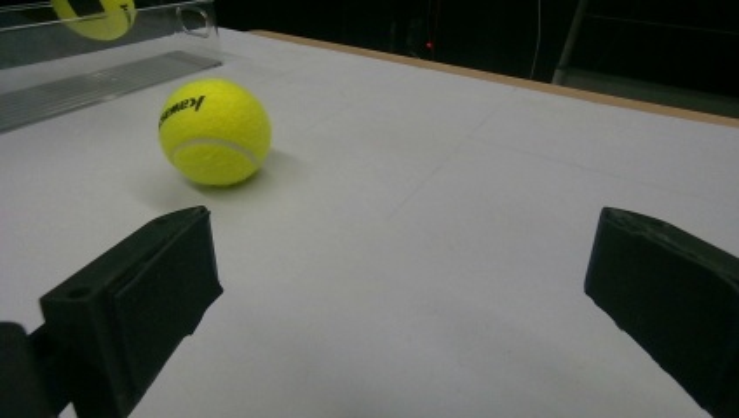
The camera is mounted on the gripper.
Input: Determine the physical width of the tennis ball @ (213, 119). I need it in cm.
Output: roughly 6.1 cm
